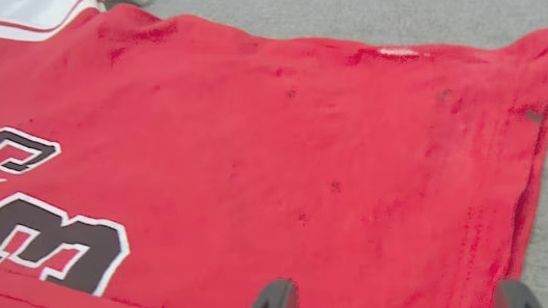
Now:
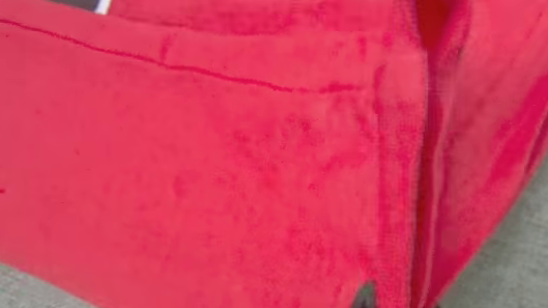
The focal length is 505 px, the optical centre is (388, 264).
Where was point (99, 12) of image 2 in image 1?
[97, 294]
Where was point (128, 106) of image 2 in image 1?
out of view
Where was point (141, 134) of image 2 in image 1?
out of view
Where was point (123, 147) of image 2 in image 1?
out of view
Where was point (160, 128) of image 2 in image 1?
out of view
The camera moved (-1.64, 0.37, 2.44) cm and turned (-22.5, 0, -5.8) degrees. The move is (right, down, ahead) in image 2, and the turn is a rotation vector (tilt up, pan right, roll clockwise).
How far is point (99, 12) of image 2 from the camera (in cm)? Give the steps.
In image 1: (97, 294)
Lens distortion: small
Without the rotation = (97, 294) rotated by (22.5, 0, 5.8) degrees = (86, 57)
Parallax in y = 57 - 12 = 45 px
Pixels from centre = 57 - 264 = -207 px
Depth = (focal length * move down - pixels from centre * move ahead) / parallax = (505 * 0.37 - (-207) * 2.44) / 45 = (186.85 - (-505.08)) / 45 = 691.93 / 45 = 15.4 cm
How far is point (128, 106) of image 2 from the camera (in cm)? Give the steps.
In image 1: out of view, so can't triangulate
Depth ≈ 15.0 cm
